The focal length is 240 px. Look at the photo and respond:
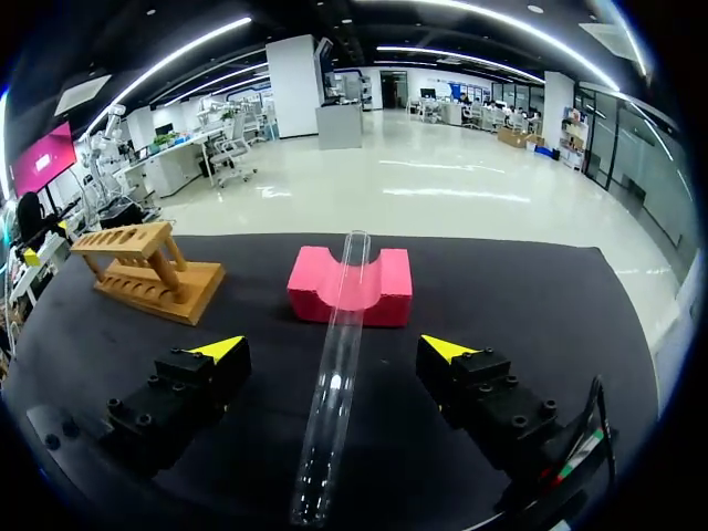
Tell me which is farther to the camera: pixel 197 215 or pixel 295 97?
pixel 295 97

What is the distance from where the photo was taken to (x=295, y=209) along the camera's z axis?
80.07 inches

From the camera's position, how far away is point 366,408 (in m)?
0.12

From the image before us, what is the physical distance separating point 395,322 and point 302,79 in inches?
203.95

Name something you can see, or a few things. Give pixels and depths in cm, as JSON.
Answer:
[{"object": "pink block", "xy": [382, 290], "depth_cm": 14.1}, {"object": "test tube", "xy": [344, 299], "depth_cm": 15.4}]

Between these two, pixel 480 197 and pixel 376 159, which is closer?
pixel 480 197

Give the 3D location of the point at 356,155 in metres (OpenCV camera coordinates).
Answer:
(0.245, -1.496, 3.181)

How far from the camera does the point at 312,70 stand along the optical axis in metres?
3.56

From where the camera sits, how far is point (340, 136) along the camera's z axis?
333.6 centimetres

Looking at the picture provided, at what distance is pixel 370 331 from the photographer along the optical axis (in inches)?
6.30

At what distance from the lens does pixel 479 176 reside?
247.7 cm

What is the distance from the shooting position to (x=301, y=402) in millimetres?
122

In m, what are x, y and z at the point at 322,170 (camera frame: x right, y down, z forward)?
(-0.216, -1.079, 2.759)

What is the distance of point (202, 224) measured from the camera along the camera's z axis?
2.01 m

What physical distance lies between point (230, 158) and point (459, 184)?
9.242ft

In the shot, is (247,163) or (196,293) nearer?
(196,293)

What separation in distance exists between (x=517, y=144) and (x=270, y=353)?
6089mm

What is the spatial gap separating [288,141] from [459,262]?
5083 millimetres
